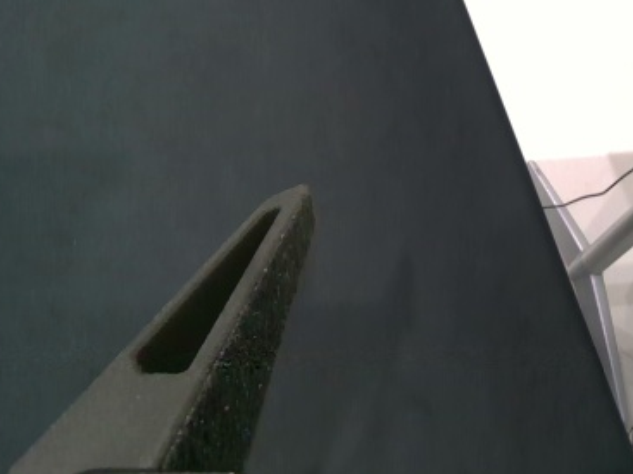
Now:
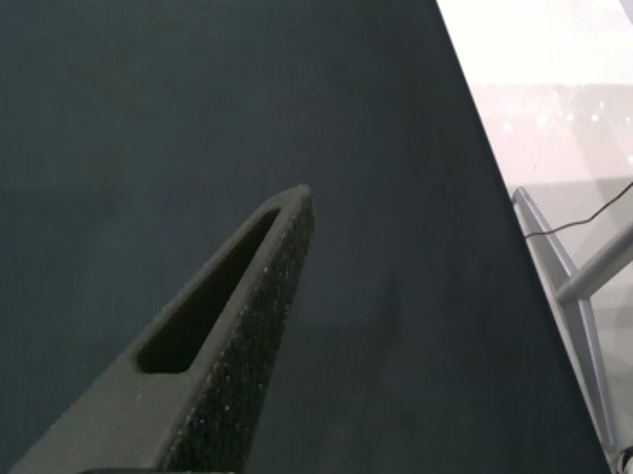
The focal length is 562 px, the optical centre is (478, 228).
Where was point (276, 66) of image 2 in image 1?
[281, 27]
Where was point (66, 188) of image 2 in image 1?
[62, 154]
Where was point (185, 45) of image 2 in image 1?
[185, 5]
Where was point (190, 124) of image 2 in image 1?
[191, 88]
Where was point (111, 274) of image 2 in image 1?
[111, 244]
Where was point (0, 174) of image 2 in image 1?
out of view
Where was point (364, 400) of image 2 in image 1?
[377, 375]
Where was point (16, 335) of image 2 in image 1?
[13, 306]
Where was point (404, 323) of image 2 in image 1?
[417, 295]
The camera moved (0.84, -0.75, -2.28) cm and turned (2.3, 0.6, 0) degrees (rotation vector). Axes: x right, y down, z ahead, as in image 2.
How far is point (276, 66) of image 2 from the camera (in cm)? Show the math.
In image 1: (281, 27)
Lens distortion: small
With the camera's turn undone = (281, 27) rotated by (-2.3, -0.6, 0) degrees = (277, 51)
Disparity in y = 51 - 66 = -15 px
Pixels from centre = 51 - 228 = -177 px
Depth = (focal length * move down - pixels from centre * move ahead) / disparity = (562 * (-0.75) - (-177) * (-2.28)) / (-15) = (-421.5 - 403.56) / (-15) = -825.06 / (-15) = 55.0 cm
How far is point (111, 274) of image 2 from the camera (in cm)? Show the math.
In image 1: (111, 244)
Lens distortion: small
With the camera's turn undone = (111, 244) rotated by (-2.3, -0.6, 0) degrees = (102, 267)
Disparity in x = 102 - 111 = -9 px, too small to triangulate
Depth ~ 40.9 cm
